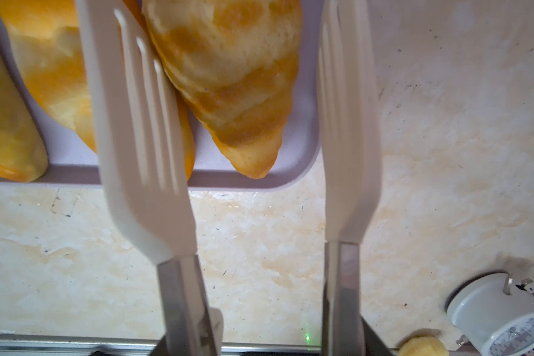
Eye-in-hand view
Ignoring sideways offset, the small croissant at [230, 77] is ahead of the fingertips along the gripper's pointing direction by 0.038 m.
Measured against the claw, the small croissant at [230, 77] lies left.
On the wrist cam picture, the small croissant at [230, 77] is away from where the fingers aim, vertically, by 0.083 m up.
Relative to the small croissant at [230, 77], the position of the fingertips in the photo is lower.
